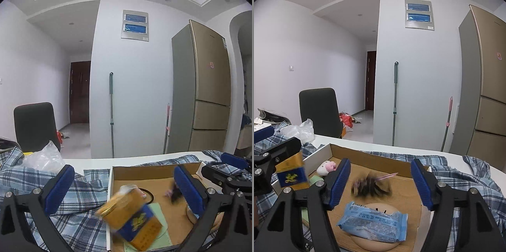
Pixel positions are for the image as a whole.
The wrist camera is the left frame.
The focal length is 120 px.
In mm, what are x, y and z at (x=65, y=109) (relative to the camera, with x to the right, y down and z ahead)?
(-1917, -536, 3427)

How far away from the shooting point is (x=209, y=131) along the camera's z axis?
0.92 m

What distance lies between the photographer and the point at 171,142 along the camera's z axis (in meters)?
1.36

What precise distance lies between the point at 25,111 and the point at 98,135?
0.85 m

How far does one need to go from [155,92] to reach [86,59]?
3239 millimetres

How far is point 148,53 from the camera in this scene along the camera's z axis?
1180 millimetres

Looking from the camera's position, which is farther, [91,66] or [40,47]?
[40,47]

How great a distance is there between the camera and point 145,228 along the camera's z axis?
0.338ft

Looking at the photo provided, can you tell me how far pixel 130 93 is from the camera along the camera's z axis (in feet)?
4.17

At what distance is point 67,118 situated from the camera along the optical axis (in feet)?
11.75

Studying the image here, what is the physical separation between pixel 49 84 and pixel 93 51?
1.85 metres

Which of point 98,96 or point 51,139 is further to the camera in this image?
point 98,96

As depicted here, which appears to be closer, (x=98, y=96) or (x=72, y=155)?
(x=98, y=96)

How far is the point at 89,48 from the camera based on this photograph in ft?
9.63

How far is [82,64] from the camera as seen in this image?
342.7 centimetres

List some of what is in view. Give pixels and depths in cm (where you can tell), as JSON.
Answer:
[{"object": "plaid shirt", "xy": [27, 183]}, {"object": "plastic bag", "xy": [45, 158], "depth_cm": 23.3}, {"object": "green pouch", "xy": [158, 211], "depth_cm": 16.0}, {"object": "open cardboard box", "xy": [144, 170], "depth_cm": 25.3}]

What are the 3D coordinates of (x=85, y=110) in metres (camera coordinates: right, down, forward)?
(-1.346, -0.526, 3.782)

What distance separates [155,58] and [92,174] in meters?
1.37
